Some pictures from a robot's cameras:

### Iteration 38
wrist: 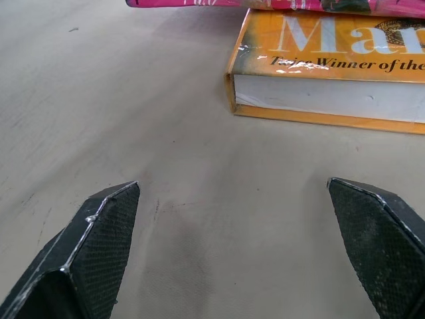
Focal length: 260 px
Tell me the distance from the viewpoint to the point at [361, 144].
The camera is separated from the point at [361, 144] by 4.9 inches.
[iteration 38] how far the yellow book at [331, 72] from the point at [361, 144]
Measured point to point, the yellow book at [331, 72] and the point at [361, 144] are 1.5 inches apart.
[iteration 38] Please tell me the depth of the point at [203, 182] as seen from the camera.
From where the picture was taken, the point at [203, 182] is about 4.7 inches away.

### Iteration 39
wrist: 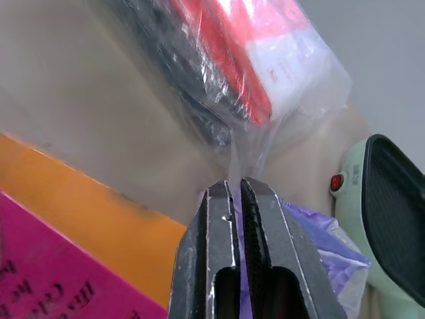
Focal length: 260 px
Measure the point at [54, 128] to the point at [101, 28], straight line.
As the crow flies, the point at [54, 128] to the point at [101, 28] is 3.7 inches.
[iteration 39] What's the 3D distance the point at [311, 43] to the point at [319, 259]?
The point at [311, 43] and the point at [319, 259] are 8.7 inches apart.

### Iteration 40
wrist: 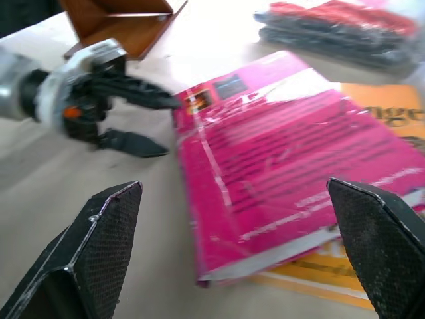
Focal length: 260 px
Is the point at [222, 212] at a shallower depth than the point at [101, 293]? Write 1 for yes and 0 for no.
0
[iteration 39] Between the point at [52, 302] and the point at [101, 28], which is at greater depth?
Of the point at [52, 302] and the point at [101, 28], the one farther from the camera is the point at [101, 28].

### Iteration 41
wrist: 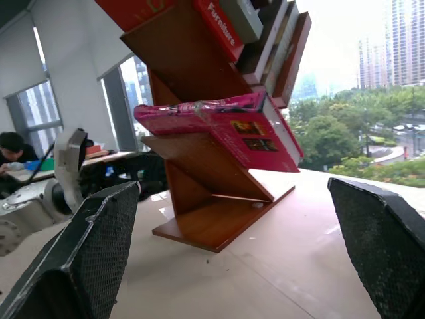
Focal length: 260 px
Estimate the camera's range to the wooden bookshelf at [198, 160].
The distance between the camera and the wooden bookshelf at [198, 160] comes out to 18.5 inches.
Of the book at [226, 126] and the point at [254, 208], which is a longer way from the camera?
Comparing the book at [226, 126] with the point at [254, 208], the object at greater depth is the point at [254, 208].
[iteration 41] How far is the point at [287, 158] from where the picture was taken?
The range from the camera to the point at [287, 158] is 14.7 inches.
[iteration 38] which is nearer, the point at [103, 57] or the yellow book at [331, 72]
The point at [103, 57] and the yellow book at [331, 72] differ in depth, and the closer of them is the yellow book at [331, 72].
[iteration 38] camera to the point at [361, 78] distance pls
Along the camera's viewing axis, the point at [361, 78] is 4.6 inches out.
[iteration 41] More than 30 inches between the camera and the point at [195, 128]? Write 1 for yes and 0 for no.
0
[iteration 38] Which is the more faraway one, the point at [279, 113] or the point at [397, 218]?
Between the point at [279, 113] and the point at [397, 218], the more distant from the lens is the point at [279, 113].
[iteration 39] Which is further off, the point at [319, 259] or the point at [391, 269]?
Between the point at [319, 259] and the point at [391, 269], the greater distance from the camera belongs to the point at [391, 269].
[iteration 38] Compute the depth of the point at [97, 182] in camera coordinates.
The estimated depth of the point at [97, 182] from the camera is 5.0 inches.
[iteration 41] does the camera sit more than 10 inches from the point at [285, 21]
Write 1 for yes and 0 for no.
1
